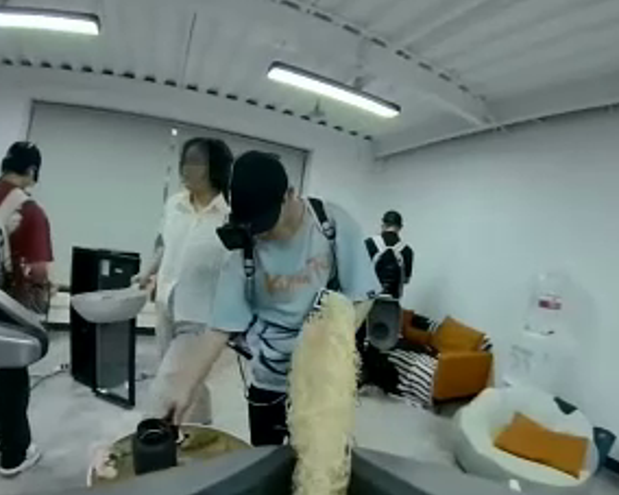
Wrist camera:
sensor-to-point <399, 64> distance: 2.5 m
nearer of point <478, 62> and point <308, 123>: Point <478, 62>
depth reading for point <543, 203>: 2.4 m
